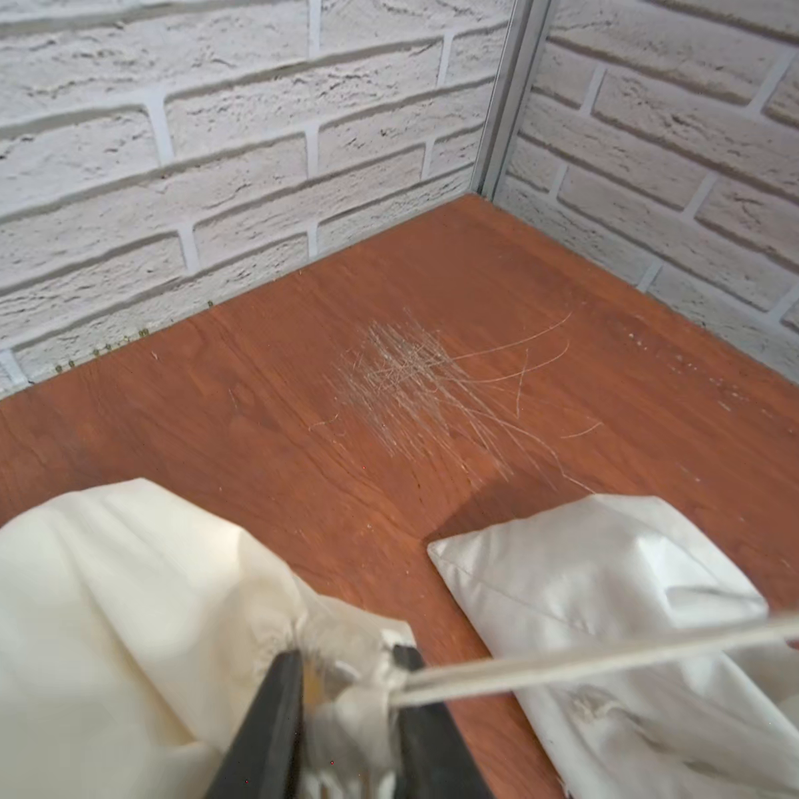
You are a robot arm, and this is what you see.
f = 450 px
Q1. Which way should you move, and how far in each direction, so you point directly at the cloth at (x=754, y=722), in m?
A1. Adjust 0.15 m right and 0.08 m down.

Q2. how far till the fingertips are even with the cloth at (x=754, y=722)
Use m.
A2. Close to 0.03 m.

